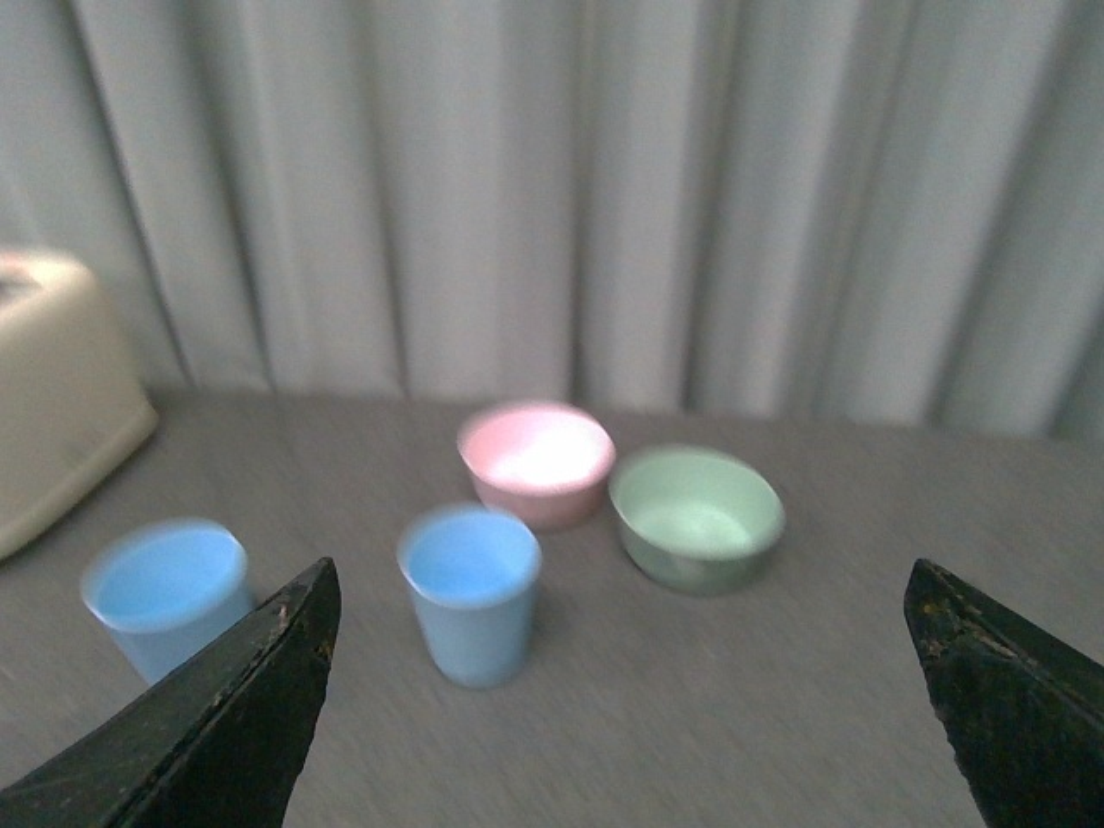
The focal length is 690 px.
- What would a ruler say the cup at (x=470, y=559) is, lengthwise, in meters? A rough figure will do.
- 0.11 m or so.
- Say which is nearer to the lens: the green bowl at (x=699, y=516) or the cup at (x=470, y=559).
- The cup is in front.
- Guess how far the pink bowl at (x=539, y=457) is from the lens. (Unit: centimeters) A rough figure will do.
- Somewhere near 60 cm.
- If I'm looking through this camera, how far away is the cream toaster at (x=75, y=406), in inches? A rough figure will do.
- It's about 21 in away.
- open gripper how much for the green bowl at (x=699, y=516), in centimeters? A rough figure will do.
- Looks like 12 cm.
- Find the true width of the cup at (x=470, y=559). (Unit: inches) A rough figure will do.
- The cup at (x=470, y=559): about 3 in.
